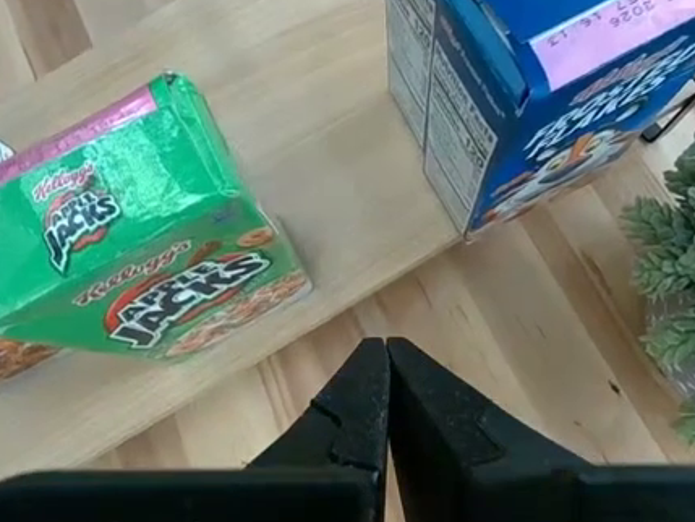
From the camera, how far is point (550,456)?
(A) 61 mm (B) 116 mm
A
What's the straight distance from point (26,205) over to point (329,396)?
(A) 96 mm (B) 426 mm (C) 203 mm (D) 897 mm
A
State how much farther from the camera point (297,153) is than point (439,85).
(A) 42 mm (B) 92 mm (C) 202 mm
B
